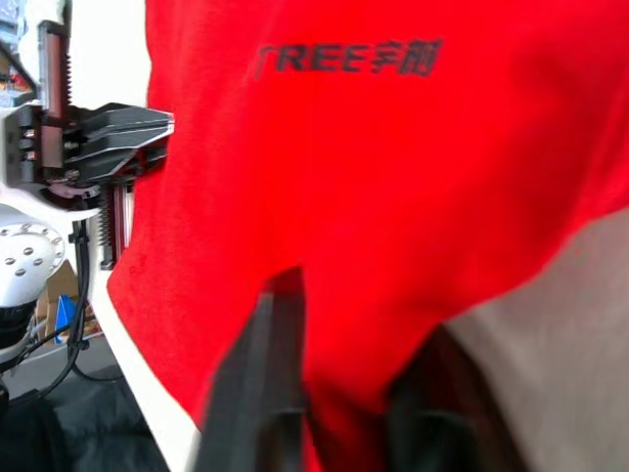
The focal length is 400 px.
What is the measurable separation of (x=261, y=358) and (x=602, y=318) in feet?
0.19

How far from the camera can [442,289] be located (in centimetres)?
6.8

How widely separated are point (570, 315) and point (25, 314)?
15.03 inches

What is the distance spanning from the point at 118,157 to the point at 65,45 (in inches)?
2.65

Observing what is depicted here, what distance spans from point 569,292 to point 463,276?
19mm

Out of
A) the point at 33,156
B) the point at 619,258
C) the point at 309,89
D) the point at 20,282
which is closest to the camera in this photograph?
the point at 619,258

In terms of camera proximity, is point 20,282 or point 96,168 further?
point 20,282

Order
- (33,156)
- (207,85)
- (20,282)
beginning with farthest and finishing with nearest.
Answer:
1. (20,282)
2. (33,156)
3. (207,85)

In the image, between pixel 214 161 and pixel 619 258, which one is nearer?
pixel 619 258

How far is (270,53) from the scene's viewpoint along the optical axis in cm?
10.2

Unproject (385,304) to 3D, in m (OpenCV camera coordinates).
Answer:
(0.012, 0.012, 0.068)

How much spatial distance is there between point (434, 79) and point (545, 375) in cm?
5.8

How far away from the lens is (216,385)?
0.213ft

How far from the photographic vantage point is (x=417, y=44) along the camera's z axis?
0.244ft

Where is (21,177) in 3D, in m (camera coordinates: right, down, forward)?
(-0.139, -0.028, 0.187)

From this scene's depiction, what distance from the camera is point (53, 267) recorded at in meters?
0.31

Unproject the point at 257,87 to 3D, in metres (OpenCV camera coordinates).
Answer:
(-0.015, -0.040, 0.107)

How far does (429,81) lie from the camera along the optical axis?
0.255 ft

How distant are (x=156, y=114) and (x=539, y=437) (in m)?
0.17

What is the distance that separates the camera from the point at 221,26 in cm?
12.2

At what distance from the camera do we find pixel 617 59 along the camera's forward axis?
62mm

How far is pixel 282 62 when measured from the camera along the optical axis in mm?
98

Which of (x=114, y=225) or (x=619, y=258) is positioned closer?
(x=619, y=258)
